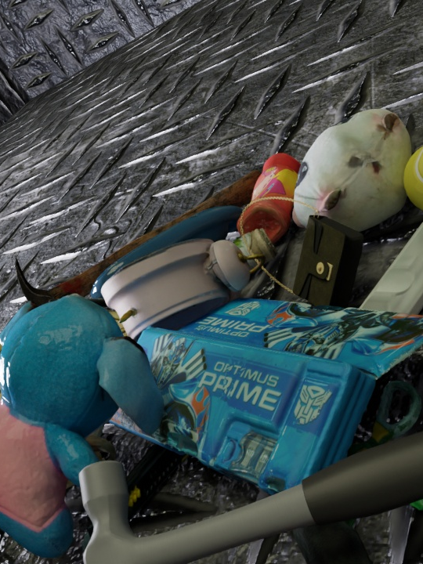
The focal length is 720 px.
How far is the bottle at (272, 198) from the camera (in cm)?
82.2
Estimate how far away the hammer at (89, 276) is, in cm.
88.9
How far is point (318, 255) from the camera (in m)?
0.66
